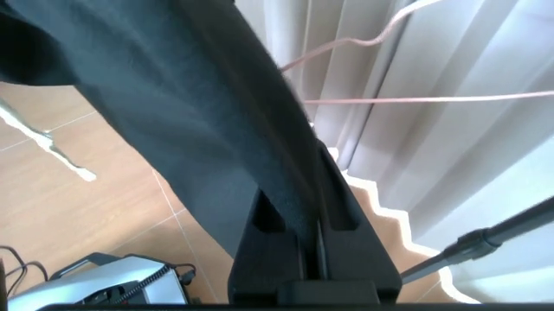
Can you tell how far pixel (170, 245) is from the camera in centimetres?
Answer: 115.0 centimetres
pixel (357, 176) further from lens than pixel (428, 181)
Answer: Yes
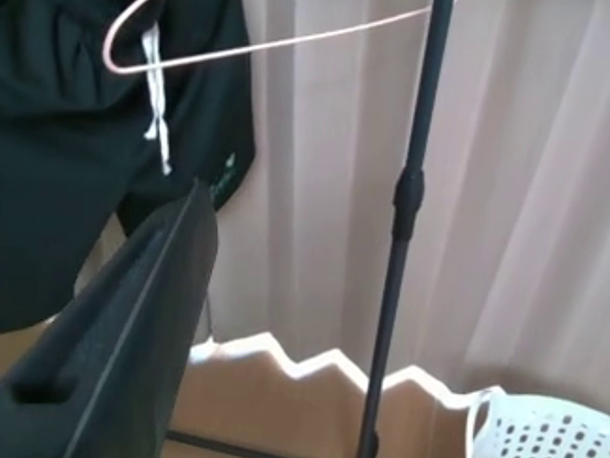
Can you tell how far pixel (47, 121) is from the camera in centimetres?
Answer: 71.5 centimetres
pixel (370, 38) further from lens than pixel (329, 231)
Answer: No
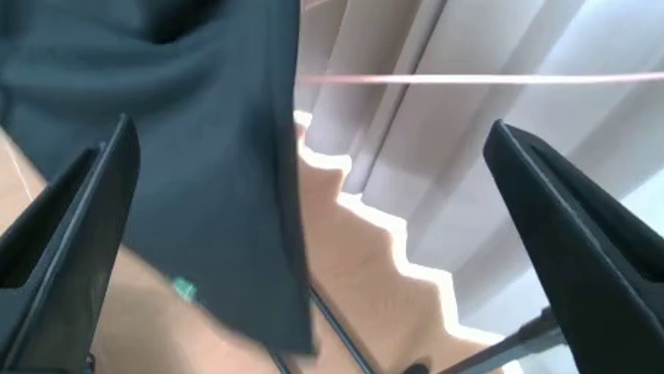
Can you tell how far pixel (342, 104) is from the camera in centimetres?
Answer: 122.2 centimetres
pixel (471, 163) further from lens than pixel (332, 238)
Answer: No
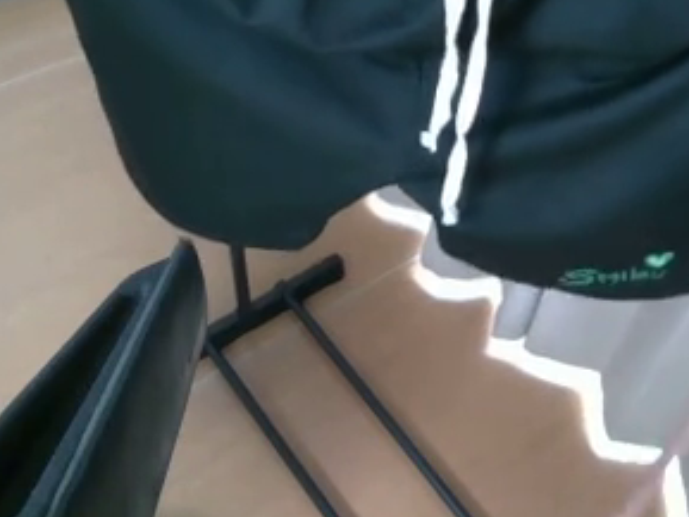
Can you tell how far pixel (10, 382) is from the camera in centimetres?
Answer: 128.0 centimetres
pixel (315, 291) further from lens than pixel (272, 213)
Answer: Yes
